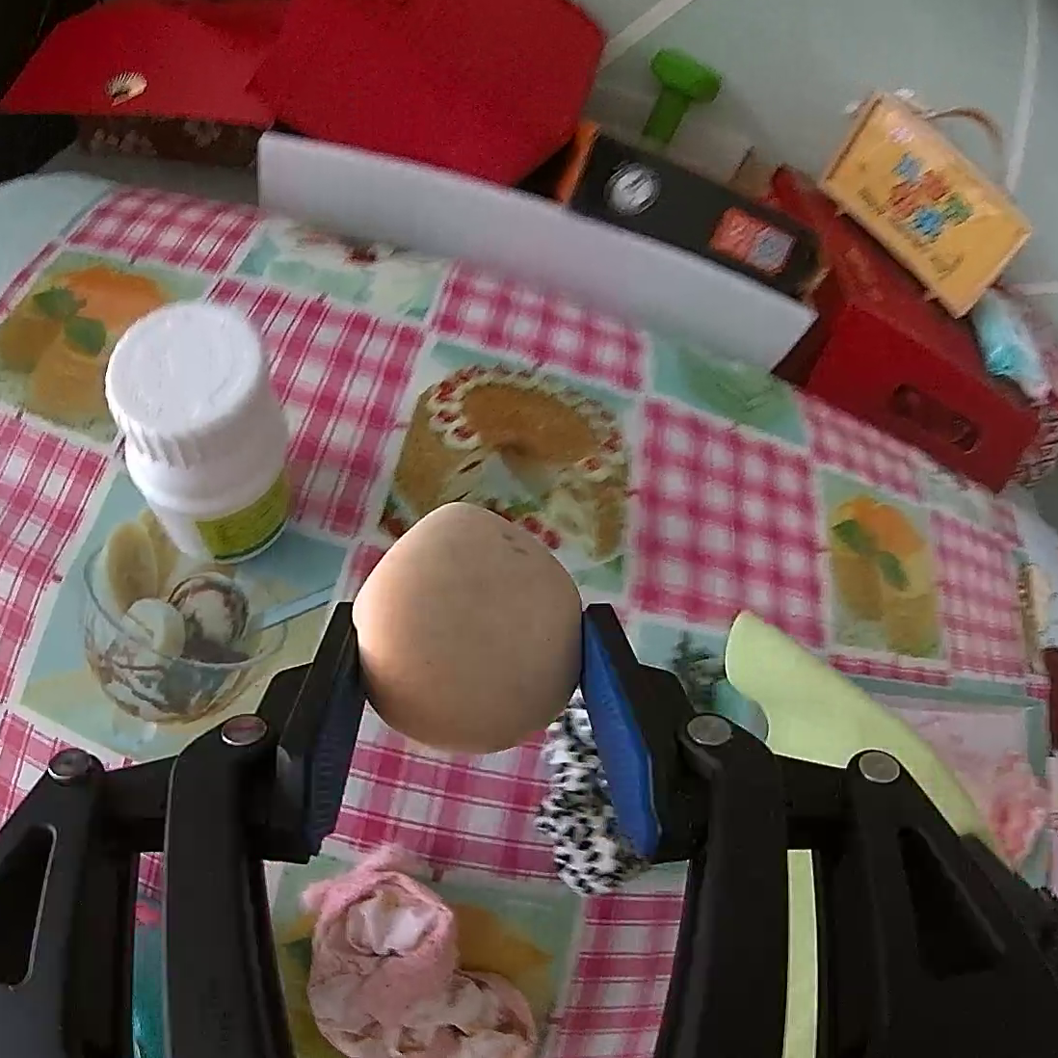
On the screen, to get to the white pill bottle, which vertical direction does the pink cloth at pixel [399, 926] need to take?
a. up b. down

a. up

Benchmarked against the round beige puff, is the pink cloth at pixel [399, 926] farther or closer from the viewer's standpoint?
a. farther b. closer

a. farther

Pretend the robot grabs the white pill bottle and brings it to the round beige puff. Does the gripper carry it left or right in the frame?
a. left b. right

b. right

